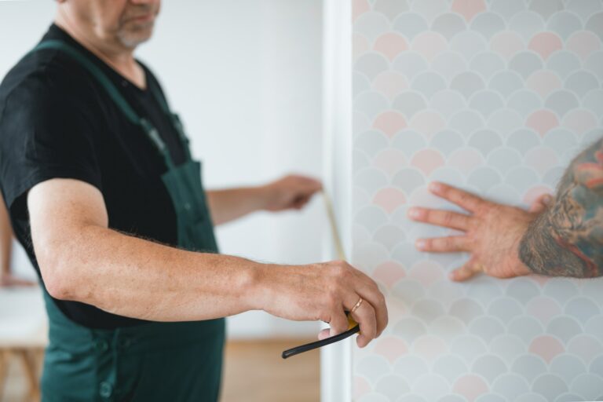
In three-dimensional space, how far apart are the overalls strap near (118, 98) and the point at (367, 144)? Report lengths in millimetres. Answer in a sentence.
=> A straight line from the overalls strap near (118, 98) to the point at (367, 144) would be 429 mm long.
How far is the overalls strap near (118, 98) from where the picture was taken? Report lengths in millimetres. Answer in a sentence.
=> In this image, the depth of the overalls strap near (118, 98) is roughly 1290 mm.
Give the depth of the point at (367, 144) relative to the camera. Report lengths in millimetres. Answer in a sentence.
=> From where the picture was taken, the point at (367, 144) is about 1048 mm away.
What's the camera's distance to the point at (392, 190)? Report lengths in millimetres. Answer in a sentence.
=> The point at (392, 190) sits 1054 mm from the camera.
how far away is the point at (580, 12) from the camera in this shot
Report lengths in millimetres. Answer in a sentence.
=> The point at (580, 12) has a depth from the camera of 1020 mm.
